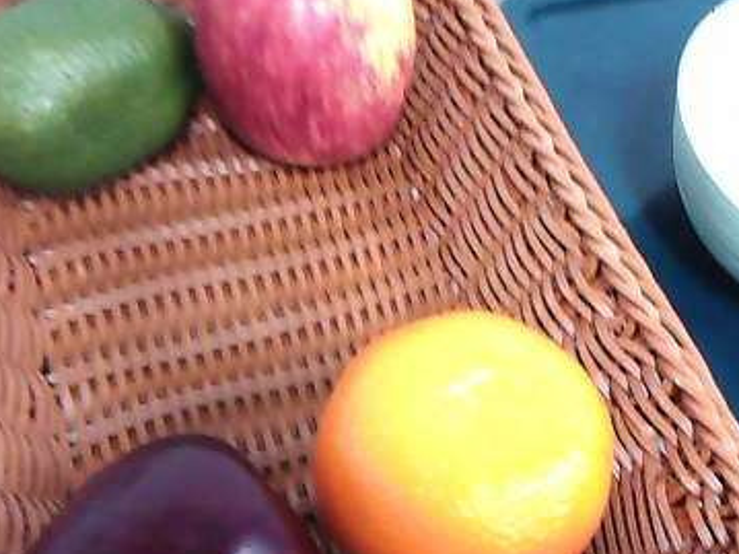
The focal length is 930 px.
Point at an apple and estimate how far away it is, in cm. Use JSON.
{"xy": [305, 29], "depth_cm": 27.6}
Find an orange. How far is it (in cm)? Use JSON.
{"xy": [464, 460], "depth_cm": 21.6}
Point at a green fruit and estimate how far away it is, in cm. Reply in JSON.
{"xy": [66, 81], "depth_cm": 27.5}
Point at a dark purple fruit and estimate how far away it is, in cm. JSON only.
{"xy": [163, 552], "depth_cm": 19.8}
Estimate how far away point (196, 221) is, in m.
0.32
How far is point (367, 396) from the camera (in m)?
0.23
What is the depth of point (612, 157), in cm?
36.8
